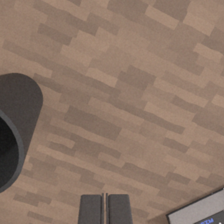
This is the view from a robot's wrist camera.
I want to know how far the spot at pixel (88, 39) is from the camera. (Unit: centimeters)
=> 21.1 cm
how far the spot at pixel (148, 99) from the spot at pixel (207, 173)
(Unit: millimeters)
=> 112 mm
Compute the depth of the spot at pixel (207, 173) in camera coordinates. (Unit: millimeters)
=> 268 mm
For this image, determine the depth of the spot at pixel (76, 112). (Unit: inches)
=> 9.2 in
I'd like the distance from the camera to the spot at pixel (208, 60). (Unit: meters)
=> 0.224 m
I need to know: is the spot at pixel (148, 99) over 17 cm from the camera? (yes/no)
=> yes
